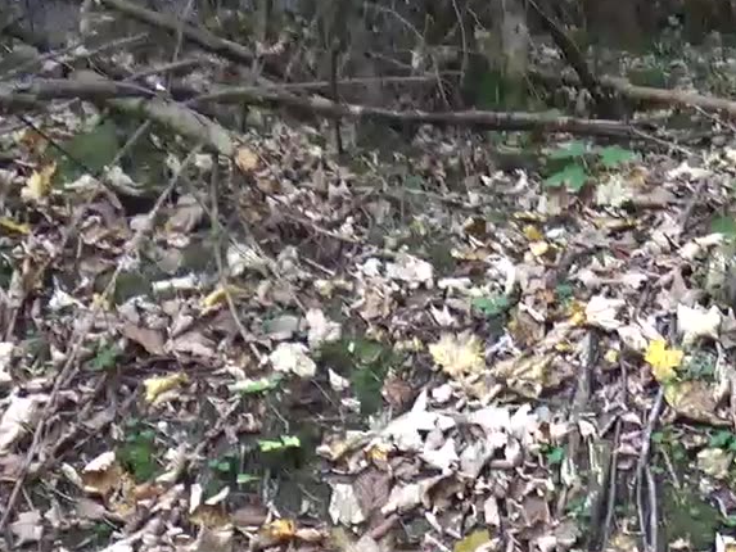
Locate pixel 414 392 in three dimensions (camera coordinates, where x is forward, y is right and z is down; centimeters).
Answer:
(454, 20, 51)

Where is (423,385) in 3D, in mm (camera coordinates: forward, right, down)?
(4576, 245, 483)

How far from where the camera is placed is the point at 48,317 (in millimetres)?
4914

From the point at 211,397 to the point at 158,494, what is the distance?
502mm

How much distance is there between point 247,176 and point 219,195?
25 cm

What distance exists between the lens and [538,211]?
5.99 metres

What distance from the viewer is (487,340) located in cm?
479

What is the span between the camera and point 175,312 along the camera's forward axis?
493 centimetres

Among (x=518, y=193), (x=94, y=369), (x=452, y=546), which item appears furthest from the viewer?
(x=518, y=193)

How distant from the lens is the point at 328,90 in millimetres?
6492

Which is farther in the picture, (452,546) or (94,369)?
(94,369)

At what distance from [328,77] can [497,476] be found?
3333mm

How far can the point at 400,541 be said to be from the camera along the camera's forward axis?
3920mm

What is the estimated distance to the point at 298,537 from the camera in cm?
394

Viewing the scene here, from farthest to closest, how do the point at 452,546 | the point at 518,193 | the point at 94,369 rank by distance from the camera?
the point at 518,193 > the point at 94,369 > the point at 452,546

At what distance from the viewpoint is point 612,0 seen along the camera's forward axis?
1370cm

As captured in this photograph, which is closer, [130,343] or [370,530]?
[370,530]

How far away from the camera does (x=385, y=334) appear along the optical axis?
4830 millimetres

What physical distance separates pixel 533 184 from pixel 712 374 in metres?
2.39

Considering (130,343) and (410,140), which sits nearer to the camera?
(130,343)

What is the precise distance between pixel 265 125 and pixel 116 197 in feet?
4.42

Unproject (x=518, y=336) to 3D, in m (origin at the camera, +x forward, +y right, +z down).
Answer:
(4.76, 0.69, 0.28)

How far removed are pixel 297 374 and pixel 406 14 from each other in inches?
157
